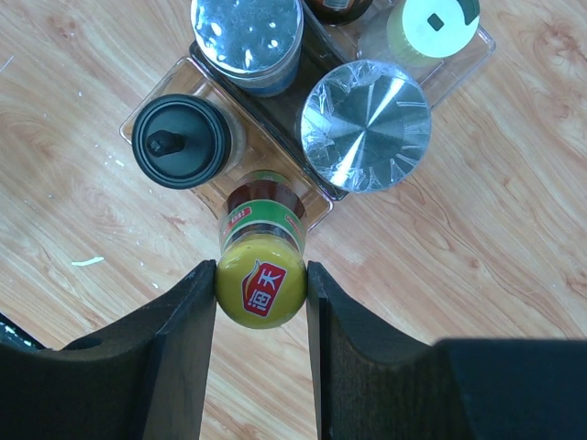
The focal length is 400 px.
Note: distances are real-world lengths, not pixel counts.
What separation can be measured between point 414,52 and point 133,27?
244mm

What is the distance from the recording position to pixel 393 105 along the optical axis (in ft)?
0.665

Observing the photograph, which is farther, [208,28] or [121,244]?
[121,244]

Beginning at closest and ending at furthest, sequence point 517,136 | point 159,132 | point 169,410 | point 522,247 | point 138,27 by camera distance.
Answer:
point 169,410 < point 159,132 < point 138,27 < point 517,136 < point 522,247

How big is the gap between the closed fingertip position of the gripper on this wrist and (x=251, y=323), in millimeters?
20

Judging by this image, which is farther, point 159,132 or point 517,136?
point 517,136

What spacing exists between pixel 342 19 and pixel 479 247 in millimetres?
245

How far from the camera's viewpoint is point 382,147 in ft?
0.683

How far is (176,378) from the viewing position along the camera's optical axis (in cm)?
8.4

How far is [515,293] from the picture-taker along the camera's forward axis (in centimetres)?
39.8

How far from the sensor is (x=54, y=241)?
0.382 m

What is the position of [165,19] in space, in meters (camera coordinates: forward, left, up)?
(0.337, 0.112, 0.175)

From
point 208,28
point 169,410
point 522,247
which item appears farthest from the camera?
point 522,247

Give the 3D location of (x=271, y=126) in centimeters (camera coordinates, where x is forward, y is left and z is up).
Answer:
(33.5, 1.9, 7.9)

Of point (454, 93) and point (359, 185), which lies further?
point (454, 93)

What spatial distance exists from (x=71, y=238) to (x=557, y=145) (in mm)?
469

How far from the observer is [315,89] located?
0.666 feet

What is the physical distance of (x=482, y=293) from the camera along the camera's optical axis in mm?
398

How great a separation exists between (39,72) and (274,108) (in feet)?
0.709

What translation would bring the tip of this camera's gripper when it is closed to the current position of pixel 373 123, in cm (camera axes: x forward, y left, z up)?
(5.6, -5.3, 6.9)

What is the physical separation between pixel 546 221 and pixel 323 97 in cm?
29.4

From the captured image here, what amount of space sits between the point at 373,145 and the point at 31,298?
0.384 metres

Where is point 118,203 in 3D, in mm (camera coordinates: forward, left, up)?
(374, 169, 15)

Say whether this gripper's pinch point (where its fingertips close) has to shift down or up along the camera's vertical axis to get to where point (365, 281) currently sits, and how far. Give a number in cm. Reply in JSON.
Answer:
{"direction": "down", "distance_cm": 4.3}

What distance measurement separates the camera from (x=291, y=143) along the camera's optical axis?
35.8 centimetres

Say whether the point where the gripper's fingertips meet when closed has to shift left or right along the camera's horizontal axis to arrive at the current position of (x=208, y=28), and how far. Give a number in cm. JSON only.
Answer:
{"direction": "left", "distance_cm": 3.1}

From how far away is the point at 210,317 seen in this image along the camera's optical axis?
0.126m
